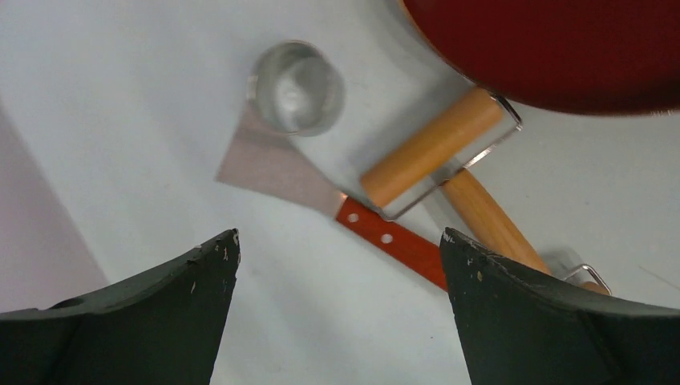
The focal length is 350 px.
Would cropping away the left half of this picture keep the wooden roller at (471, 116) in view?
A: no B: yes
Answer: B: yes
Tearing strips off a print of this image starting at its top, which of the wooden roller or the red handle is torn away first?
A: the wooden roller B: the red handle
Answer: A: the wooden roller
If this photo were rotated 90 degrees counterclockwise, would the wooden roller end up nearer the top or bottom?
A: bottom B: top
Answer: B: top
